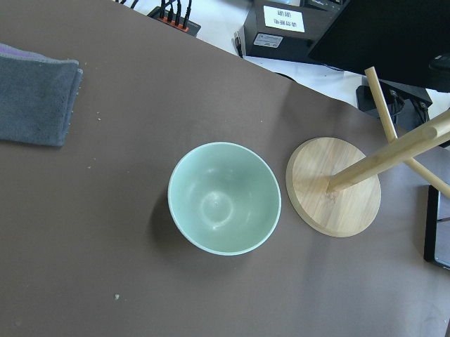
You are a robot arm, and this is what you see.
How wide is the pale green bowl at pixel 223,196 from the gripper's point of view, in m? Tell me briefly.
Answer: roughly 0.133 meters
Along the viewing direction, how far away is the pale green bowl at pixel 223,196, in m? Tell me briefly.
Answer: 0.420 meters or so.
